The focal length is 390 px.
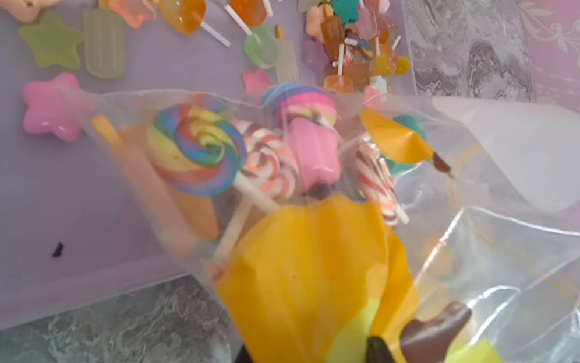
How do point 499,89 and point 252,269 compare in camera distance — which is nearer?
point 252,269

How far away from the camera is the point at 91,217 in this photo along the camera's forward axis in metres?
0.163

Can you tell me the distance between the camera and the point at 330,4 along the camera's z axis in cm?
25.1

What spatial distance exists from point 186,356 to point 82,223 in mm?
72

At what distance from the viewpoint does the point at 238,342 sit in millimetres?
204

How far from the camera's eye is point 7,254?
146 mm

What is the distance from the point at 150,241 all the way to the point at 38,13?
0.094m

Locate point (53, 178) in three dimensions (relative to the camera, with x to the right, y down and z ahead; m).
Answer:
(-0.088, -0.002, 0.155)

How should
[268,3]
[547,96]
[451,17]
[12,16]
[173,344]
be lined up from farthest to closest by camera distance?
[547,96] → [451,17] → [268,3] → [173,344] → [12,16]

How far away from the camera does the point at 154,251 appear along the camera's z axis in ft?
0.584

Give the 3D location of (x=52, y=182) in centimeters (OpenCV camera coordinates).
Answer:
(-8.9, -0.1, 15.5)

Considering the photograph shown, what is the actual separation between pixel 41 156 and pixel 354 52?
191mm

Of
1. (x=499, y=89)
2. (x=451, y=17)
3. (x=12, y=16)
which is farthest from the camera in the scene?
(x=499, y=89)

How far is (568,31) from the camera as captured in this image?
1.954ft

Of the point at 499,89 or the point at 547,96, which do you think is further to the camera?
the point at 547,96

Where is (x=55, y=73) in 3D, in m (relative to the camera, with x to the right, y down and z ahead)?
(-0.091, -0.040, 0.155)

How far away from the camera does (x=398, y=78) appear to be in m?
0.316

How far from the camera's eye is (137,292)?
0.175 metres

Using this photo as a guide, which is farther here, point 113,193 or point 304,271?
point 113,193

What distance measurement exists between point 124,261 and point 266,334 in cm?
10.9

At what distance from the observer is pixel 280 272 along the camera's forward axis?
0.273 feet

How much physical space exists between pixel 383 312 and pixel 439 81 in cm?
34.0

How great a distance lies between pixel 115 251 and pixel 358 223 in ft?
0.382
